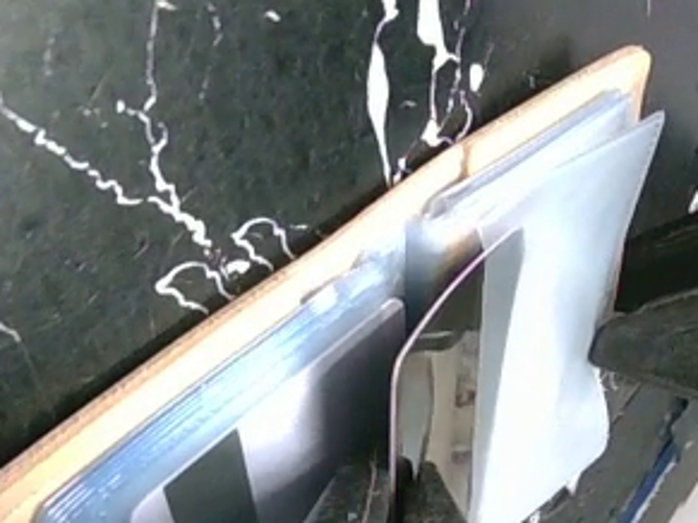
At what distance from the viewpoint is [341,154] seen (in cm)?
13.4

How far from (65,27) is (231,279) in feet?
0.132

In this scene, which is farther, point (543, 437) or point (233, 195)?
point (543, 437)

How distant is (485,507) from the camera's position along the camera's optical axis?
0.646 ft

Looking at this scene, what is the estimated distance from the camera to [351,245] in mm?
137

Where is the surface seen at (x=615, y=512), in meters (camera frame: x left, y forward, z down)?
(-0.096, 0.328, 0.091)

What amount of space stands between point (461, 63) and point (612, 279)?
0.257 ft

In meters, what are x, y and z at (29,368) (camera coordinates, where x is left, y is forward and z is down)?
(0.034, 0.102, 0.012)

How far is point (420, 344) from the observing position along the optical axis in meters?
0.150

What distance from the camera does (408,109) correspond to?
0.145m

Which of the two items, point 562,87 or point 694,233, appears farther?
point 694,233

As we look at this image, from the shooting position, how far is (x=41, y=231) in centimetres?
9.8

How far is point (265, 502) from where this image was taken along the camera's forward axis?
0.445ft

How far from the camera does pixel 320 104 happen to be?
5.03 inches

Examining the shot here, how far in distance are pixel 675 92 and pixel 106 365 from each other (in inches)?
6.95

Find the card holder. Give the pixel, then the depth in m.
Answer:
(137,483), 0.114 m

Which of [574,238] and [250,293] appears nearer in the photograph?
[250,293]

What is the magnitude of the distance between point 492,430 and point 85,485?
10.2 centimetres
